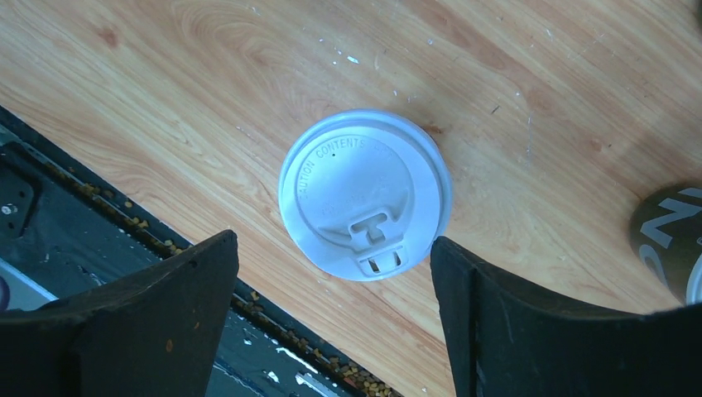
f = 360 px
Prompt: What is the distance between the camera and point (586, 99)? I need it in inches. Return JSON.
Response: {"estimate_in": 9.2}

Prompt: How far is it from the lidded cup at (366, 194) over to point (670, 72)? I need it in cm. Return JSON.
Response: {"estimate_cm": 21.3}

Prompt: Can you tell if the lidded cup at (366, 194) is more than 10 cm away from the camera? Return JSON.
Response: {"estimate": true}

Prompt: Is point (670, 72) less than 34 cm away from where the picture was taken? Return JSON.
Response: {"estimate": true}

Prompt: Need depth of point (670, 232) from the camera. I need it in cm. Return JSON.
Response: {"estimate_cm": 19.7}

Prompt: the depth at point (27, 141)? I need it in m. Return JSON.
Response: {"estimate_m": 0.330}

